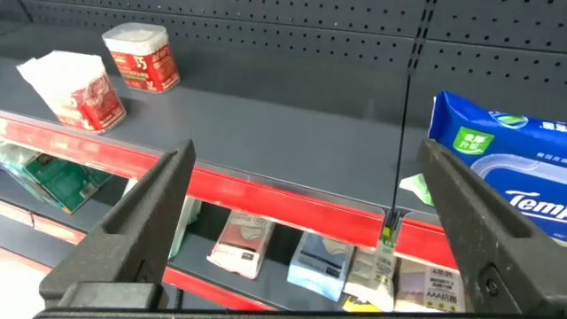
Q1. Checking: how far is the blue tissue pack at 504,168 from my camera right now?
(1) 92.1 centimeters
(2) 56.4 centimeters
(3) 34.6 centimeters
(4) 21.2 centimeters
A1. 4

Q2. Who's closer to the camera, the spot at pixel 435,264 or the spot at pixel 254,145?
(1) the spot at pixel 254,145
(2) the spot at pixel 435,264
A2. 2

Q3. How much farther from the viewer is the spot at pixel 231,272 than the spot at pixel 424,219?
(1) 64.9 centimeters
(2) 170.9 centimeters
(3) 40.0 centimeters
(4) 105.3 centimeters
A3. 3

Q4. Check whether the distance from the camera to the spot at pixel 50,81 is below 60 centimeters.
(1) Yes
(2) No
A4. 1

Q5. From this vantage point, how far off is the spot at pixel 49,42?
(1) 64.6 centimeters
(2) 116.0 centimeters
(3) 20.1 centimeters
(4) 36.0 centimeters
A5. 1

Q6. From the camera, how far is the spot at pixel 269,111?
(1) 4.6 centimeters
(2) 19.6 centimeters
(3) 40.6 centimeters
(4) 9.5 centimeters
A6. 3

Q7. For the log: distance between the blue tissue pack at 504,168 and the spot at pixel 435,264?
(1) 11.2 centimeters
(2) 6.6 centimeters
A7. 1

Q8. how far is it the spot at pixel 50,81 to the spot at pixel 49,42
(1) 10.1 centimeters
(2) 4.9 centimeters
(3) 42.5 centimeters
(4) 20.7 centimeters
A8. 3

